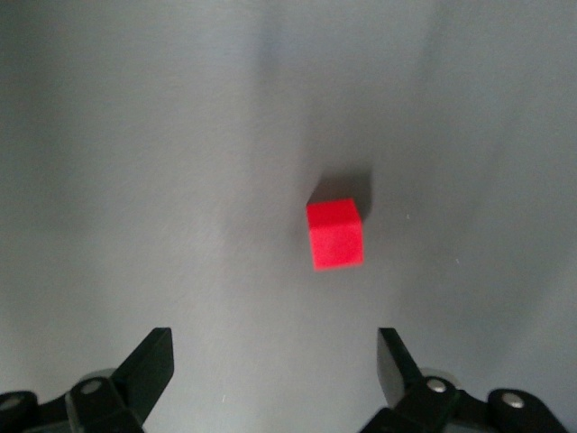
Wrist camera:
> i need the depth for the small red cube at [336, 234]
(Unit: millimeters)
235 mm
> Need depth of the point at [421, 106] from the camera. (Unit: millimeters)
231 mm
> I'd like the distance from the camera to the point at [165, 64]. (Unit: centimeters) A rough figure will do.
22 cm
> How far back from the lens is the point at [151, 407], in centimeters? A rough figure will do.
13 cm
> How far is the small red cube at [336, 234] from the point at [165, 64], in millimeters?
153 mm
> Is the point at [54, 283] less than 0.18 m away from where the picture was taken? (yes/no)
No
